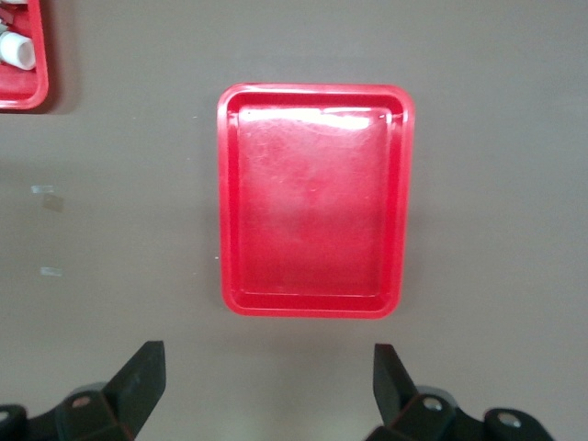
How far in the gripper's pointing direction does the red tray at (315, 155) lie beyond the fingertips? That'd be 36.8 centimetres.
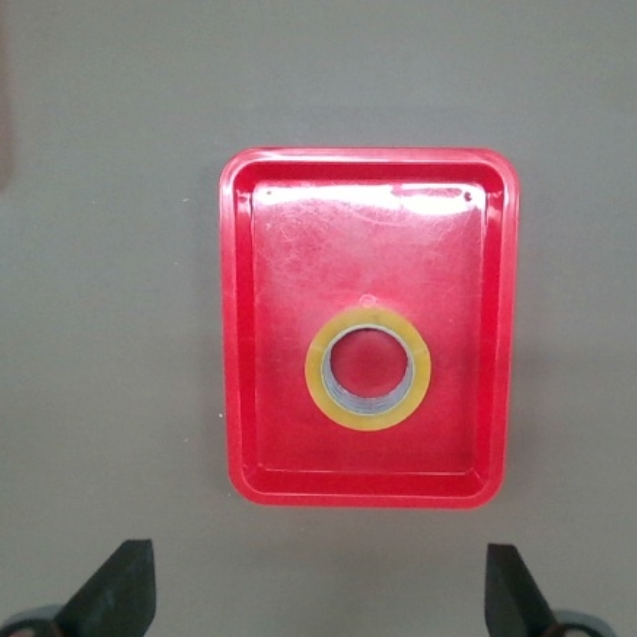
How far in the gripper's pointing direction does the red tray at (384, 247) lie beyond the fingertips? That'd be 38.4 centimetres.
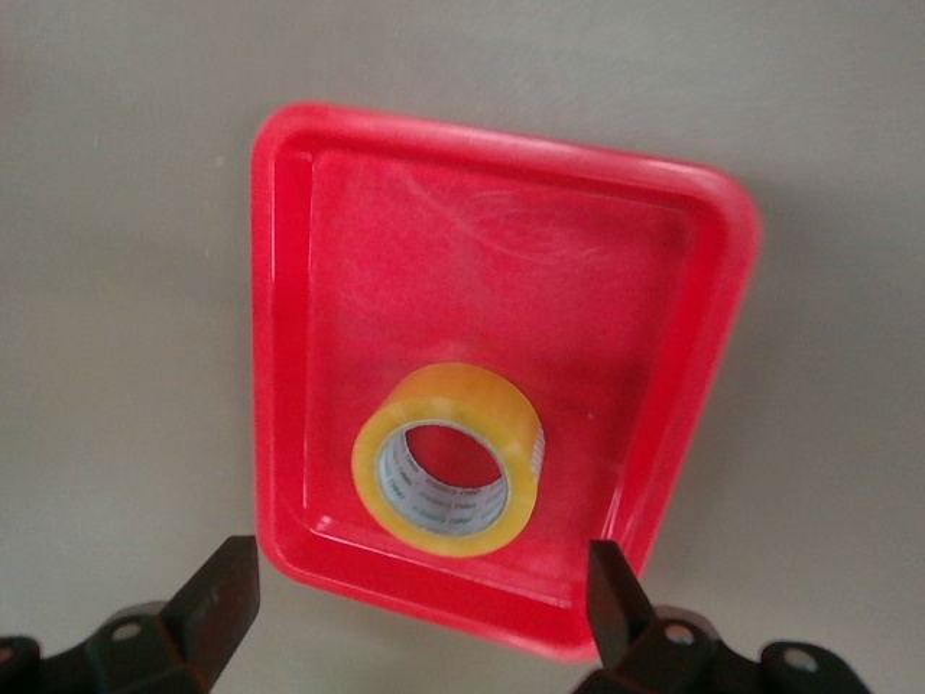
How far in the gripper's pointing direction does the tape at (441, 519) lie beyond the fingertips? That'd be 18.7 centimetres.
